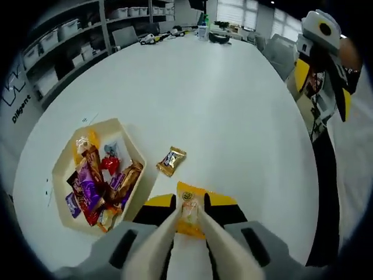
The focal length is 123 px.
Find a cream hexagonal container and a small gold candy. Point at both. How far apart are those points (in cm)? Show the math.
Cream hexagonal container: at (119, 135), depth ≈ 18.9 cm
Small gold candy: at (171, 160), depth ≈ 17.9 cm
Gap across the image ≈ 10.1 cm
Depth gap = 18.9 − 17.9 = 1.0 cm
Straight-line distance = √(gap across the image² + depth gap²) = √(10.1² + 1.0²) = 10.1 cm
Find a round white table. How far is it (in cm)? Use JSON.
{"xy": [221, 117], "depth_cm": 24.0}
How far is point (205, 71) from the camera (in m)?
0.363
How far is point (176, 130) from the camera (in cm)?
21.8
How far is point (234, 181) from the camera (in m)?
0.167
